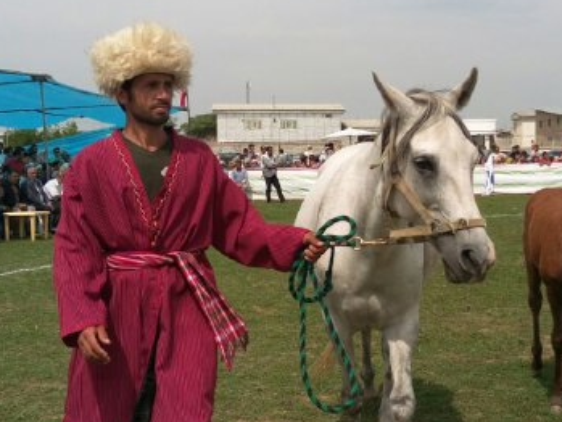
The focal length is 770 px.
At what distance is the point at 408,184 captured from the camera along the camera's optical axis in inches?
135

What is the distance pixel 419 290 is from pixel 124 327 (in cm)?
166

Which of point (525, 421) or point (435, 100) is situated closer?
point (435, 100)

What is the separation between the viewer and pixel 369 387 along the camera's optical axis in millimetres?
5295

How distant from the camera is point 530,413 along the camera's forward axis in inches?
203

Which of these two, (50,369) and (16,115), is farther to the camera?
(16,115)

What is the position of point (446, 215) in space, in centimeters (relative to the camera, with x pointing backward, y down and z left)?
(-323, 2, -71)

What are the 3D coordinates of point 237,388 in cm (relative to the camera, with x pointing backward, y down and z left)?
(-581, 134, 32)

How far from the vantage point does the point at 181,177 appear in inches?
120

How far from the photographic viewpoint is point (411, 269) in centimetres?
388

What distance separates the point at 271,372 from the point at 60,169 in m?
15.4

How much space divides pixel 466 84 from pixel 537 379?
10.7 ft

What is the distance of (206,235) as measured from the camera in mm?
3182

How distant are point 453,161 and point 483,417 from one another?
2501 millimetres

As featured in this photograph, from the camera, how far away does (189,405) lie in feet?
9.56

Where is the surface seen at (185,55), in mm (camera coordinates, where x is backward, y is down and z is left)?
(-3086, -618, 372)

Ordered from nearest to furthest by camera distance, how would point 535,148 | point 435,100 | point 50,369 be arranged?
point 435,100
point 50,369
point 535,148

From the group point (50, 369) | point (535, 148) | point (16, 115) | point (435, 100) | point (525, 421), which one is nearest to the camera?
point (435, 100)

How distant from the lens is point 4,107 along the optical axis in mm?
22413

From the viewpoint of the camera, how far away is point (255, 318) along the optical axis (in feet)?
27.6

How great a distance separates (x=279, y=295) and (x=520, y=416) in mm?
4888

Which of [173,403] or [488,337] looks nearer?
[173,403]

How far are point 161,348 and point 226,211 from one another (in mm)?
652
